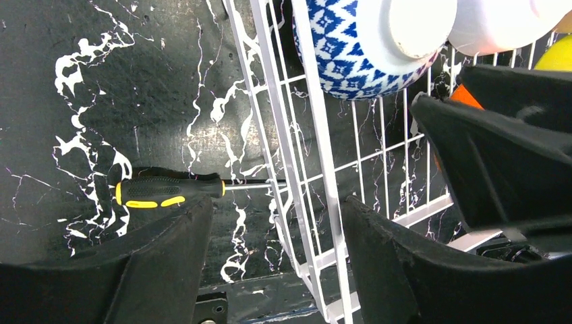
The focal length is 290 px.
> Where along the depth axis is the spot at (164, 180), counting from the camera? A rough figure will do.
The depth is 23 cm.
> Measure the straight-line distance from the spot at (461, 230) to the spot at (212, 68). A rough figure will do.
I'd say 42 cm.
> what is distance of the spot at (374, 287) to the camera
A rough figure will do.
Depth: 10 cm.
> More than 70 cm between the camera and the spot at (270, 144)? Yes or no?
no
